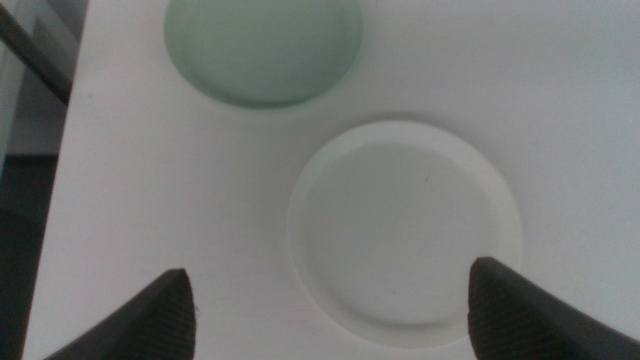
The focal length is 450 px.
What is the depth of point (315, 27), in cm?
45.5
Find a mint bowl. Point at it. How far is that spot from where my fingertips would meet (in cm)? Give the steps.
Where the fingertips would meet: pixel (334, 298), depth ≈ 11.9 cm
Mint bowl: pixel (262, 45), depth ≈ 44.7 cm
Ahead = object depth - fingertip depth = 44.7 - 11.9 = 32.8 cm
Right of the fingertips ≈ -6.0 cm
Down from the fingertips ≈ -16.4 cm
Distance = sqrt(ahead^2 + right^2 + down^2) = sqrt(32.8^2 + (-6.0)^2 + (-16.4)^2) = 37.2 cm
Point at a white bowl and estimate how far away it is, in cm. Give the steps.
Position in the image: (405, 230)
Edges: (334, 320), (467, 144)
Size in pixels = sqrt((467 - 334)^2 + (320 - 144)^2) = 221 px
Physical size ≈ 19.6 cm
Distance = focal length * physical size / size in pixels = 450 * 19.6 / 221 = 39.9 cm
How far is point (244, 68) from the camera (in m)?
0.436
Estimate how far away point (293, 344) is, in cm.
35.4
